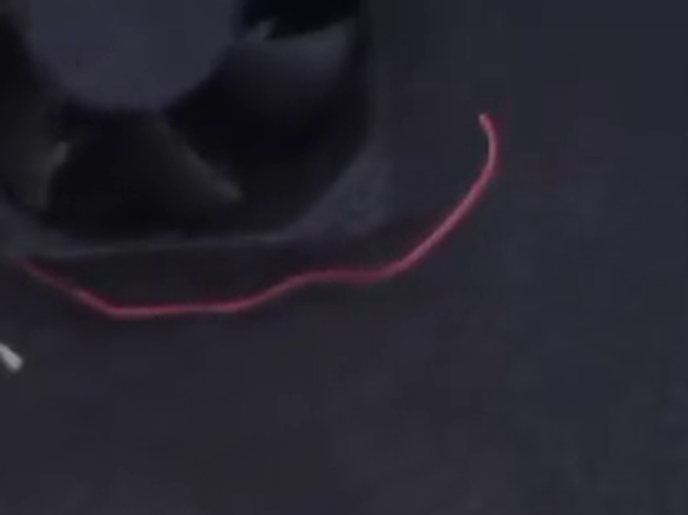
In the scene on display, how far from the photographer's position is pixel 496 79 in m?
0.26

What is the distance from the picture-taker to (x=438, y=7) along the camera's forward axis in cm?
25.4

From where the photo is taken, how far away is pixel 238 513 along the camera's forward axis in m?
0.27

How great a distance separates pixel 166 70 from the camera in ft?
0.74

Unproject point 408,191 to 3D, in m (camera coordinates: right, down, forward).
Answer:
(0.014, -0.014, 0.258)

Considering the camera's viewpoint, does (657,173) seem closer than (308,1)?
No

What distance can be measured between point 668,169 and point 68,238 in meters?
0.13

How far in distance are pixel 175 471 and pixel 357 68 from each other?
0.10 metres

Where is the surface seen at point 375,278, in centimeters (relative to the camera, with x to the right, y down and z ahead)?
(0.7, 0.4, 26.0)

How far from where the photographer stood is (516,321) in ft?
0.86

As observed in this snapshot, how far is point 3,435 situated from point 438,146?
0.375 feet

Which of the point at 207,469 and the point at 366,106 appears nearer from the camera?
the point at 366,106

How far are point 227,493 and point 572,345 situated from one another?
0.267ft

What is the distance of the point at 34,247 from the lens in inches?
9.13

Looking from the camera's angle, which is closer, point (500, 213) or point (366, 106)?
point (366, 106)

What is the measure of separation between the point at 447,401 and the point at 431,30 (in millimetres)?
79

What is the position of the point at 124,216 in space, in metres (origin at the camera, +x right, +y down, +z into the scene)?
(-0.041, -0.008, 0.231)

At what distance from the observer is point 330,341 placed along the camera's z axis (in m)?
0.26

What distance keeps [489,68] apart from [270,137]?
5.4cm

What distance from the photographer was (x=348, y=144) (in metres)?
0.23

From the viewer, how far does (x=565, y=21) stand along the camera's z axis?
0.836 feet
